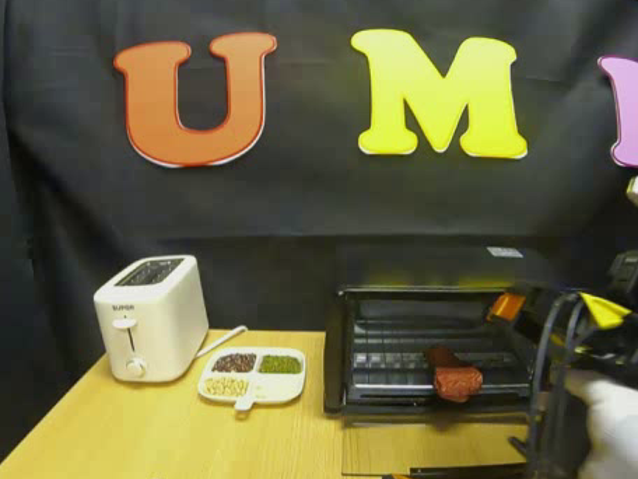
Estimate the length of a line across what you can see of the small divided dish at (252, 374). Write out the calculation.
Physical size ≈ 15.4 cm
Edge pixels: (199, 379), (304, 379)
Apparent size = 304 − 199 = 105 px
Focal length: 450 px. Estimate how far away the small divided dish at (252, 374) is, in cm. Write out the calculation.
Depth = focal length × physical size ÷ apparent size = 450 × 15.4 ÷ 105 = 66.0 cm
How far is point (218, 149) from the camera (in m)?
0.74
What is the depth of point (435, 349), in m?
0.60
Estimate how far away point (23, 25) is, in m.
0.59
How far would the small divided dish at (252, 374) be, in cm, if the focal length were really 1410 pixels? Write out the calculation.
Depth = focal length × physical size ÷ apparent size = 1410 × 15.4 ÷ 105 = 206.8 cm
